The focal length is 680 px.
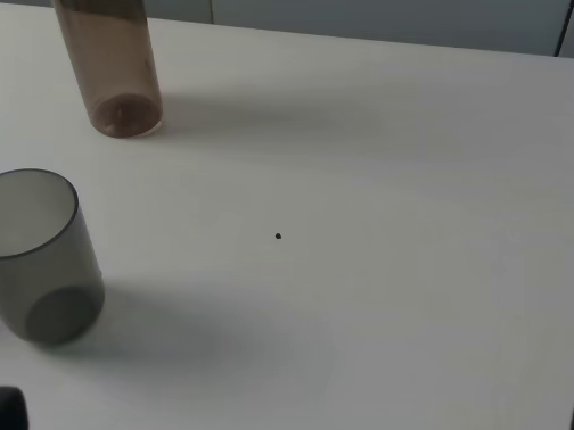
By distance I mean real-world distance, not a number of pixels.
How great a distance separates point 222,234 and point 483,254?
180 millimetres

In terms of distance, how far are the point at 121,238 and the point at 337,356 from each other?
0.586ft

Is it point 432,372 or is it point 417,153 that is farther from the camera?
point 417,153

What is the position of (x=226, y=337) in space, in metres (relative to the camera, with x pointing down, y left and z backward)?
(0.075, 0.037, -0.416)

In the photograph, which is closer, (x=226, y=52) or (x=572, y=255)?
(x=572, y=255)

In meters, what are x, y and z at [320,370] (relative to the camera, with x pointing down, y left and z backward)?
(0.091, -0.020, -0.399)

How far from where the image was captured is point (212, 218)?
498 mm

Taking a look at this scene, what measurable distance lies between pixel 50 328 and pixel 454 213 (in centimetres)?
28.9

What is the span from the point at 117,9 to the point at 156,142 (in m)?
0.12

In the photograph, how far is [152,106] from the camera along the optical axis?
55.7 centimetres

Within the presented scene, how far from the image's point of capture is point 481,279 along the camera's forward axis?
0.46m

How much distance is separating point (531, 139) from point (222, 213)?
0.853ft

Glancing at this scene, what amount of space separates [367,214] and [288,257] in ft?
0.24

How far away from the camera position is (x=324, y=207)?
50.7 cm

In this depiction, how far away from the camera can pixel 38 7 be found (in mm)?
718

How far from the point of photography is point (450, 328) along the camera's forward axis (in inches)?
16.68

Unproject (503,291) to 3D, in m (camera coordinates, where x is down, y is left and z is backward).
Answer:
(0.050, -0.140, -0.448)

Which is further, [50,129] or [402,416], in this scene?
[50,129]

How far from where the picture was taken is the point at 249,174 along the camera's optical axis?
0.54 m

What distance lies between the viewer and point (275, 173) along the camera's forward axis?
1.764 ft

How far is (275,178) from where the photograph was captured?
0.53 m
